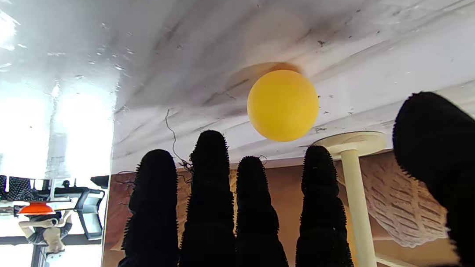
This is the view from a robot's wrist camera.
The ball is approximately 37 mm in width.
